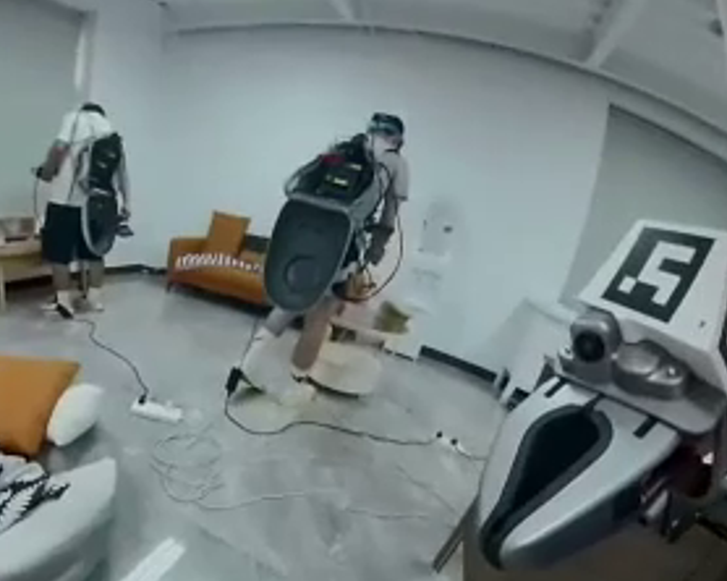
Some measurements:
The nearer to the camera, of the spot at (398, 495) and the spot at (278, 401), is the spot at (398, 495).
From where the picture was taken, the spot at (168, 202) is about 4.03m away.
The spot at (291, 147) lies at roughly 3.80m from the camera.
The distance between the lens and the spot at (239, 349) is 2.56m.
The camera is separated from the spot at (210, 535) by 0.95m.
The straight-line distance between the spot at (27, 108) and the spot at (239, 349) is 2.73m.
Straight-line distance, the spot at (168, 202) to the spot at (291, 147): 1.45m.
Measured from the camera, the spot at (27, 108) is 2.50m away.
